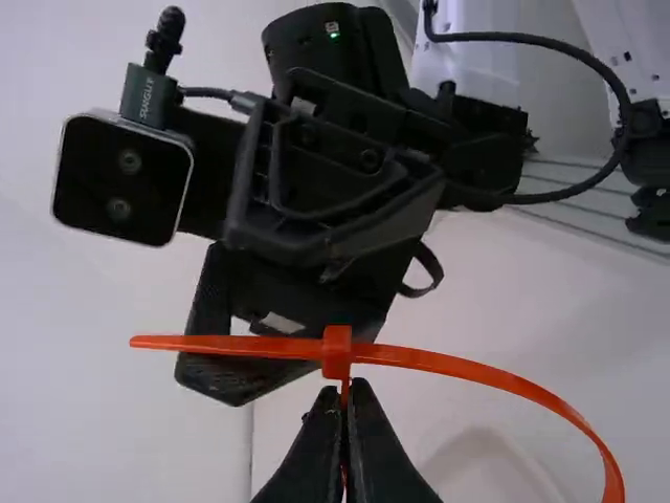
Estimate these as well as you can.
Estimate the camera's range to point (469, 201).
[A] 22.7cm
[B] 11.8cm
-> [A]
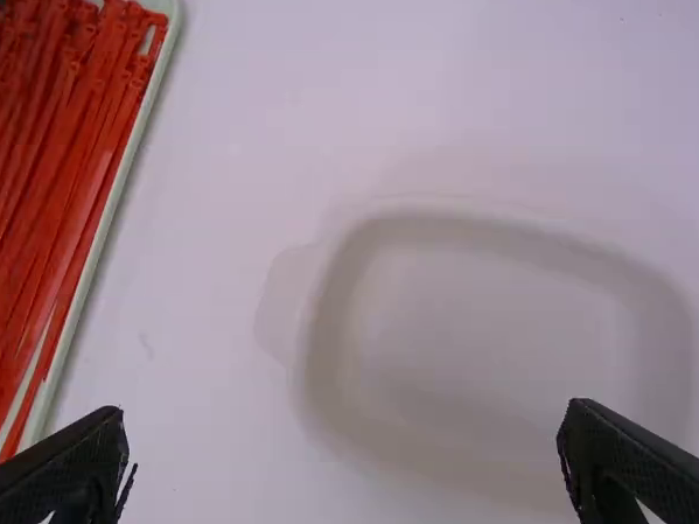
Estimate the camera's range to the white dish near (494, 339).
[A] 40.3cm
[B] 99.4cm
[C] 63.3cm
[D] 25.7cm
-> [D]
